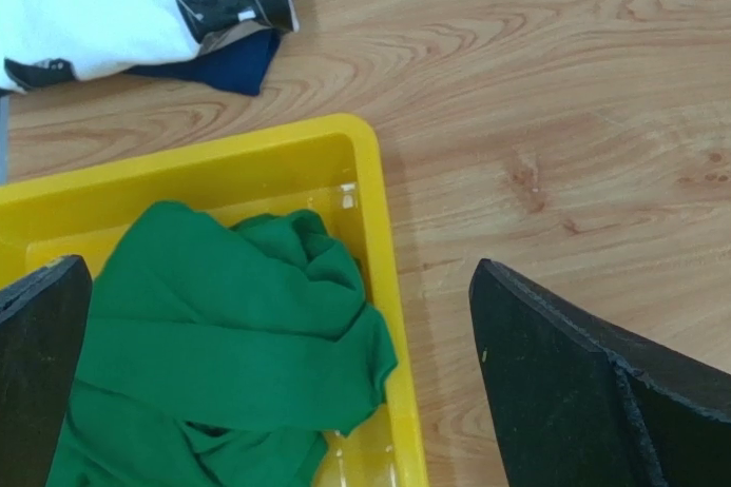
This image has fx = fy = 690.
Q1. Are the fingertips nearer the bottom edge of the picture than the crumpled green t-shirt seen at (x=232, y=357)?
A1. no

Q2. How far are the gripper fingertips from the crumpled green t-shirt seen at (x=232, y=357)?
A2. 16.8 cm

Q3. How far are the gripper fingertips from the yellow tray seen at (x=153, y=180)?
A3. 23.2 cm

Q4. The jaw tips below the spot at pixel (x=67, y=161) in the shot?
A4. yes

